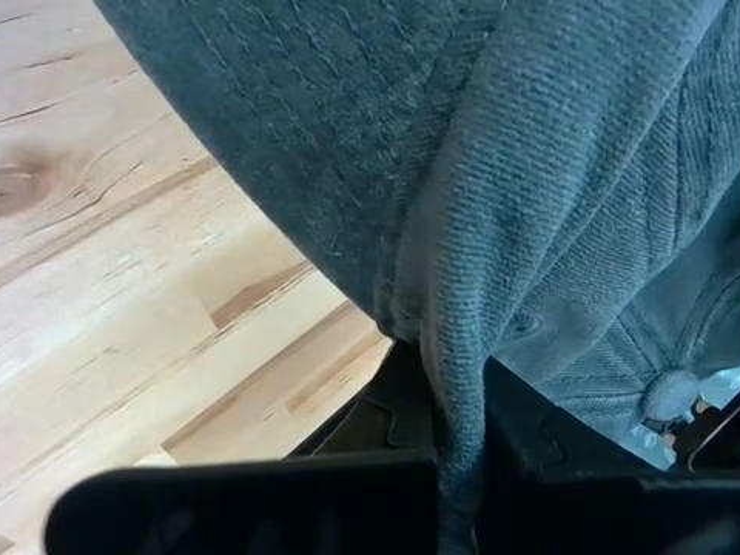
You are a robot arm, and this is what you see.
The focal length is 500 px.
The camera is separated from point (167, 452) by 11 in.
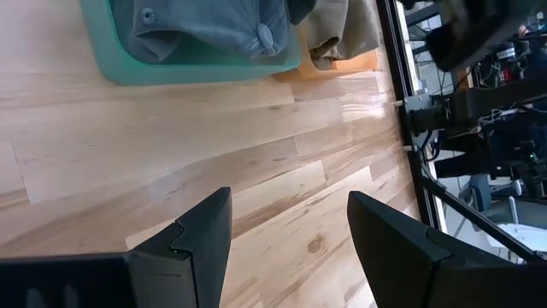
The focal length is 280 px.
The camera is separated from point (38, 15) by 8 in.
